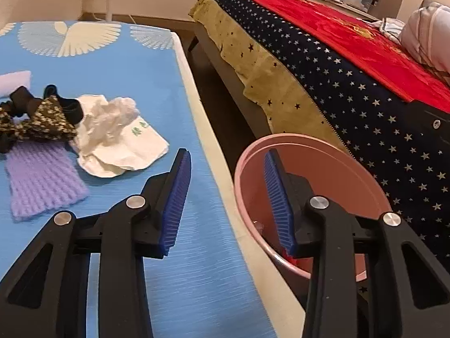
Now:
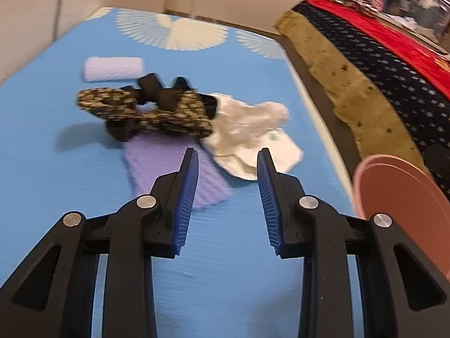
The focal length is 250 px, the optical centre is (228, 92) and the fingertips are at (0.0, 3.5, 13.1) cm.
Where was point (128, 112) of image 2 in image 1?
[1, 126]
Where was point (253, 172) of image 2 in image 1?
[112, 169]
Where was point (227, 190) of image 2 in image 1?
[82, 189]
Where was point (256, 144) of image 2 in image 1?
[114, 141]
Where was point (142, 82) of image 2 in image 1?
[12, 96]
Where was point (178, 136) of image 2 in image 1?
[46, 142]
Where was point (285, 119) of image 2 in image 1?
[130, 113]
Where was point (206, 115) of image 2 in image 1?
[63, 119]
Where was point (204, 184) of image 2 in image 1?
[62, 185]
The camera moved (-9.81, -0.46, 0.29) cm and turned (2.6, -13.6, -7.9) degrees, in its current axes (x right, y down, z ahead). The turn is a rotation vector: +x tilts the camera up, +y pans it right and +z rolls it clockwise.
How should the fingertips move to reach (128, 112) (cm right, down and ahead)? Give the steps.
In image 1: (1, 126)
Lens distortion: too large to triangulate
Depth ≈ 22.8 cm
Right of the camera ≈ -9.7 cm
Down from the camera ≈ 1.9 cm
Offset = (right, down, depth) − fingertips = (-9.7, 1.9, 22.8) − (0.0, 3.5, 13.1) = (-9.7, -1.6, 9.7) cm
Is that point where the fingertips would close? no
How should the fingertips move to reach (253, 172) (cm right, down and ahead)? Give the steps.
In image 1: (112, 169)
Lens distortion: too large to triangulate
Depth ≈ 24.4 cm
Right of the camera ≈ 2.5 cm
Down from the camera ≈ 8.1 cm
Offset = (right, down, depth) − fingertips = (2.5, 8.1, 24.4) − (0.0, 3.5, 13.1) = (2.5, 4.6, 11.3) cm
Is that point where the fingertips would close? no
